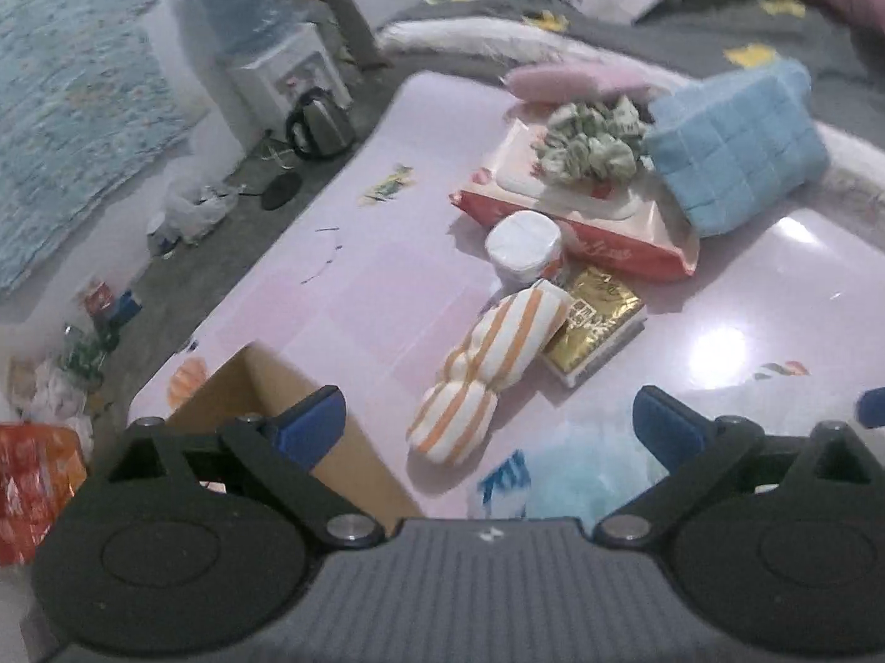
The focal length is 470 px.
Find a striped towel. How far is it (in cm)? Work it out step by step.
Pixel: (455, 412)
Opposite edges: (425, 456), (545, 280)
Size in pixels = sqrt((545 - 425)^2 + (456 - 280)^2) = 213 px
True size: about 12.7 cm
Depth = focal length * true size / size in pixels = 470 * 12.7 / 213 = 28.0 cm
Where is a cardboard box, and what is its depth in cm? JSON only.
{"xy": [254, 379], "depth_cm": 23.1}
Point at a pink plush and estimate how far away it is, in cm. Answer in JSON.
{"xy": [552, 83], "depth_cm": 34.0}
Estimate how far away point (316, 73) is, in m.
1.361
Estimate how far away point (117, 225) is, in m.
1.212
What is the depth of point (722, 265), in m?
0.309
